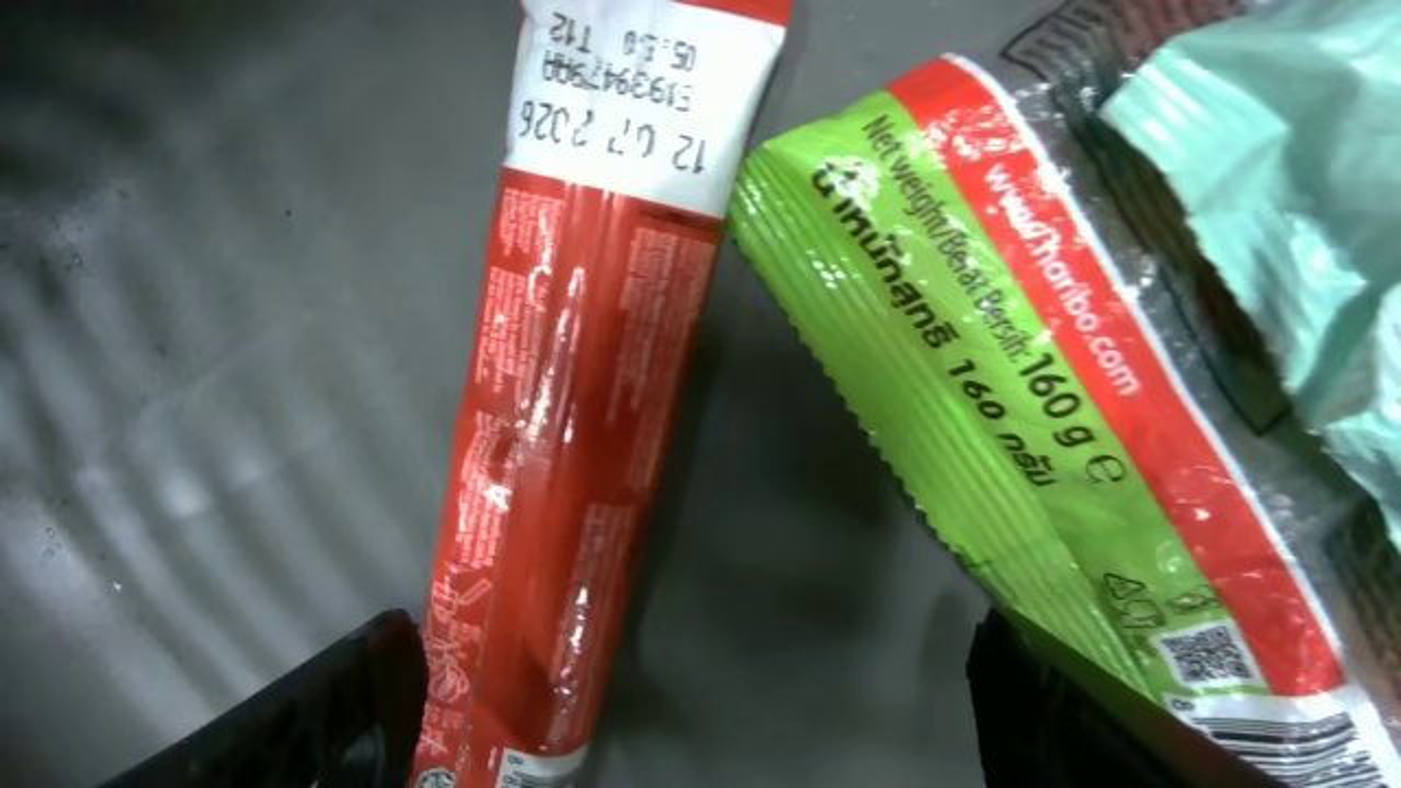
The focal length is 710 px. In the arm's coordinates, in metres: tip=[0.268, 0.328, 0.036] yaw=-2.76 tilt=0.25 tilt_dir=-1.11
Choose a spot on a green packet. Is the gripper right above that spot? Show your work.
Green packet: at (1126, 511)
Spot straight below the gripper: (698, 587)
Offset right in the image ≈ 0.054 m
Offset up in the image ≈ 0.020 m
Image right, in the arm's axes = (cos(yaw), sin(yaw)) = (cos(-2.76), sin(-2.76)) = (-0.928, -0.372)
Image up, in the arm's axes = (-sin(yaw), cos(yaw)) = (0.372, -0.928)
Move = offset right × image right + offset up × image up = 0.054 × (-0.928, -0.372) + 0.020 × (0.372, -0.928) = (-0.043, -0.039) m
New position = tip + move = (0.268, 0.328) + (-0.043, -0.039) = (0.225, 0.289) m
Length of the move = √((-0.043)² + (-0.039)²) = 0.058 m
Lined up (within 0.02 m)? 0.058 ≥ 0.02, so no
